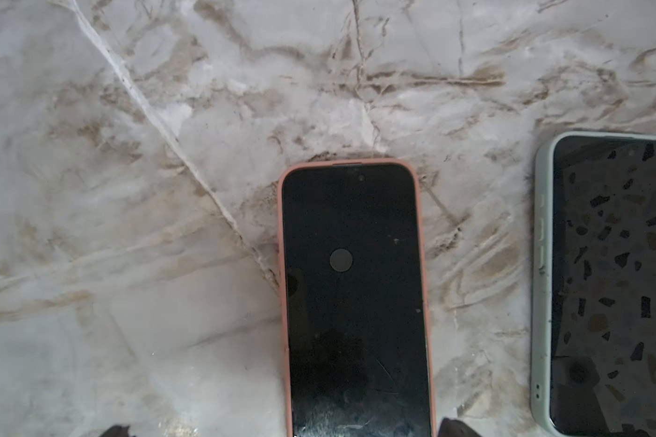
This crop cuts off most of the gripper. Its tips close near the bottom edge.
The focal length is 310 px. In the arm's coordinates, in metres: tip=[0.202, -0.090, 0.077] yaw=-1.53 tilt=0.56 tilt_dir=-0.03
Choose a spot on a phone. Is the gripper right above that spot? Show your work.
Phone: at (352, 287)
Spot straight below the gripper: (282, 380)
Gap right in the image ≈ 0.036 m
Gap up in the image ≈ 0.043 m
Image right, in the arm's axes = (cos(yaw), sin(yaw)) = (cos(-1.53), sin(-1.53)) = (0.041, -0.999)
Image up, in the arm's axes = (-sin(yaw), cos(yaw)) = (0.999, 0.041)
Move = gap right × image right + gap up × image up = 0.036 × (0.041, -0.999) + 0.043 × (0.999, 0.041) = (0.044, -0.034) m
New position = tip + move = (0.202, -0.090) + (0.044, -0.034) = (0.246, -0.124) m
Distance to move = √(0.044² + (-0.034)²) = 0.056 m
Lined up (within 0.02 m)? 0.056 ≥ 0.02, so no
